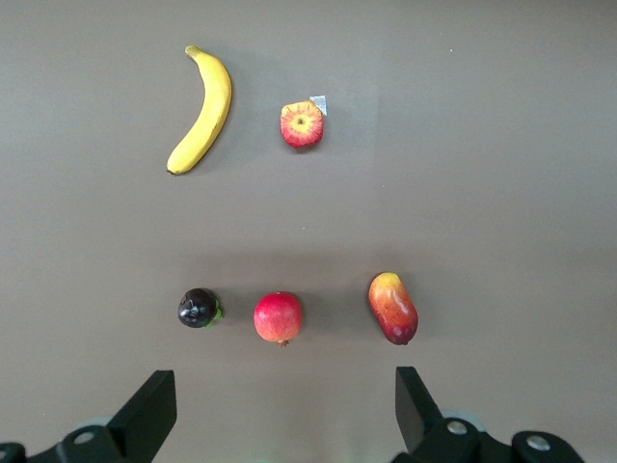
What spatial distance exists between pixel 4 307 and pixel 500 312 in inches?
33.89

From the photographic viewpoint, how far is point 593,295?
0.62m

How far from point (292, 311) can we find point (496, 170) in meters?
0.39

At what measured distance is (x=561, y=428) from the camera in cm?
67.6

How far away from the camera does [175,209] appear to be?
609 millimetres

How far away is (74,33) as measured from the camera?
1.827 feet

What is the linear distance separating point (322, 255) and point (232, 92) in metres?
0.29

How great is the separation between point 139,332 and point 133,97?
39.2 cm

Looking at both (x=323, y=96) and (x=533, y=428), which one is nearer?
(x=323, y=96)

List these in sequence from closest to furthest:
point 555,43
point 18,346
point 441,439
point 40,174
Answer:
point 441,439 → point 555,43 → point 40,174 → point 18,346

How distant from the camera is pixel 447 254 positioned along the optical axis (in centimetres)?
61.4

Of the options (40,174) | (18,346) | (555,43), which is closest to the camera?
(555,43)

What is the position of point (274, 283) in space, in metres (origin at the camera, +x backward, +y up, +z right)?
(-0.630, -0.080, -0.063)

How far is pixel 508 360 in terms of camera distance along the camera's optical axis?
0.65 m

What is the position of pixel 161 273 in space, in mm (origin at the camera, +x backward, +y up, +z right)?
(-630, -64, -254)

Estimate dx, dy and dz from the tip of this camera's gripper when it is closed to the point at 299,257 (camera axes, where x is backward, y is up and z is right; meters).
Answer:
(-0.456, 0.027, -0.010)

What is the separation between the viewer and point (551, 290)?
623 millimetres

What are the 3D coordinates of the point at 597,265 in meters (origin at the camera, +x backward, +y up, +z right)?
(-0.613, -0.050, 0.473)

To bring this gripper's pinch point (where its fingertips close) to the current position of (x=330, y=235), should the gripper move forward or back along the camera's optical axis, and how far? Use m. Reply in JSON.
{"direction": "forward", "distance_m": 0.448}

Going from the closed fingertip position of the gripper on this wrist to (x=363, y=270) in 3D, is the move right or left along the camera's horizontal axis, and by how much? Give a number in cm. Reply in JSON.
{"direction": "right", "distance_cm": 9.8}

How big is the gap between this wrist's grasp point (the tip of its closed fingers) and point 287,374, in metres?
0.54

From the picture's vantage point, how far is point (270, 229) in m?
0.61

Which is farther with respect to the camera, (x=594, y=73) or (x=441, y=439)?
(x=594, y=73)

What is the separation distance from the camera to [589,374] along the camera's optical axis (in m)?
0.65

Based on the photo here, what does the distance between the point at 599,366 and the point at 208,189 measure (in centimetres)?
73.7

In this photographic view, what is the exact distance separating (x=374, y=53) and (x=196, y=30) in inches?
10.59
